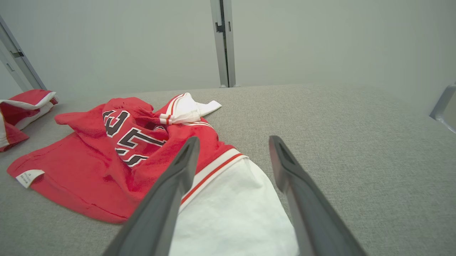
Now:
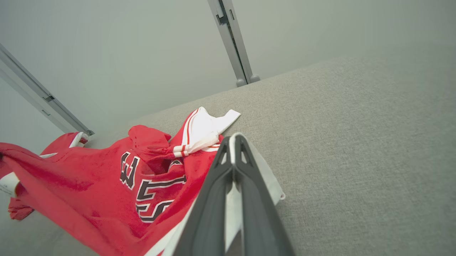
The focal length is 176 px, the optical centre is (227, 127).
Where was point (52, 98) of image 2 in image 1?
[21, 55]
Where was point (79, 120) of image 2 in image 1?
[44, 84]
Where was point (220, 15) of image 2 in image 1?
[219, 23]
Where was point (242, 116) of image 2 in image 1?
[222, 107]
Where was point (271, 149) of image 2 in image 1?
[243, 134]
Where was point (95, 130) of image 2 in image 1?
[58, 100]
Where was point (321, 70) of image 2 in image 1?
[292, 88]
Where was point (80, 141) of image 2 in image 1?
[51, 101]
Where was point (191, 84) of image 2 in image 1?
[176, 78]
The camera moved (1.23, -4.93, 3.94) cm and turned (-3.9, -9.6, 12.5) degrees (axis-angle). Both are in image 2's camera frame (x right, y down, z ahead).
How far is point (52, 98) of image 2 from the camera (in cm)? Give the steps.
In image 1: (21, 55)
Lens distortion: too large to triangulate
Depth by eye ≈ 91.6 cm
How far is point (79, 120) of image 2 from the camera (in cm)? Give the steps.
In image 1: (44, 84)
Lens distortion: too large to triangulate
Depth by eye ≈ 100.9 cm
